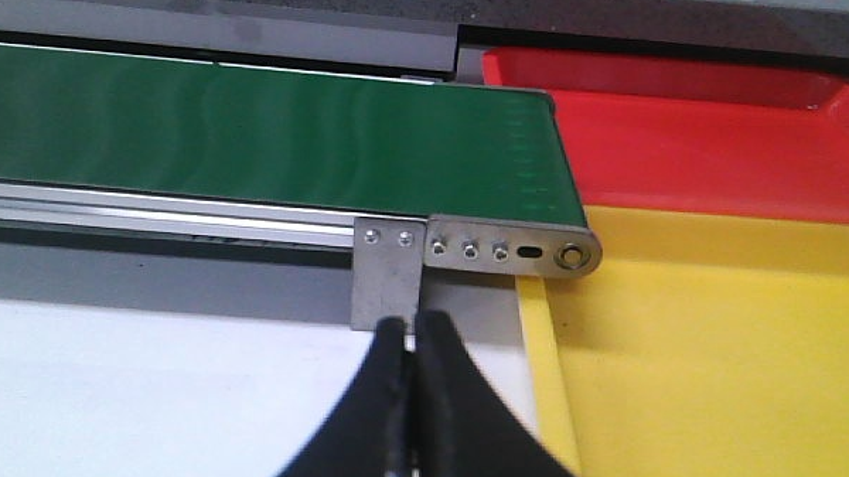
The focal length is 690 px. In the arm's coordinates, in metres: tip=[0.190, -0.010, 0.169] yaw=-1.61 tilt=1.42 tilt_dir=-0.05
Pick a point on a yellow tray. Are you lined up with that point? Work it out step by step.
Yellow tray: at (699, 365)
Where the gripper would land if it went straight down: below the picture
Error right in the picture: about 0.147 m
Error up in the picture: about 0.169 m
Picture right, in the arm's axes = (cos(yaw), sin(yaw)) = (cos(-1.61), sin(-1.61)) = (-0.039, -0.999)
Picture up, in the arm's axes = (-sin(yaw), cos(yaw)) = (0.999, -0.039)
Move = error right * picture right + error up * picture up = 0.147 * (-0.039, -0.999) + 0.169 * (0.999, -0.039) = (0.163, -0.153) m
Target = tip + move = (0.190, -0.010) + (0.163, -0.153) = (0.353, -0.163) m
Length of the move = sqrt(0.163^2 + (-0.153)^2) = 0.224 m
Lined up (within 0.02 m)? 0.224 >= 0.02, so no
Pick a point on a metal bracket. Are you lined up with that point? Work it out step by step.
Metal bracket: at (388, 251)
Where the gripper would land if it went straight down: below the picture
Error right in the picture: about -0.007 m
Error up in the picture: about 0.181 m
Picture right, in the arm's axes = (cos(yaw), sin(yaw)) = (cos(-1.61), sin(-1.61)) = (-0.039, -0.999)
Picture up, in the arm's axes = (-sin(yaw), cos(yaw)) = (0.999, -0.039)
Move = error right * picture right + error up * picture up = -0.007 * (-0.039, -0.999) + 0.181 * (0.999, -0.039) = (0.181, 0.000) m
Target = tip + move = (0.190, -0.010) + (0.181, 0.000) = (0.371, -0.010) m
Length of the move = sqrt(0.181^2 + 0.000^2) = 0.181 m
Lined up (within 0.02 m)? 0.181 >= 0.02, so no
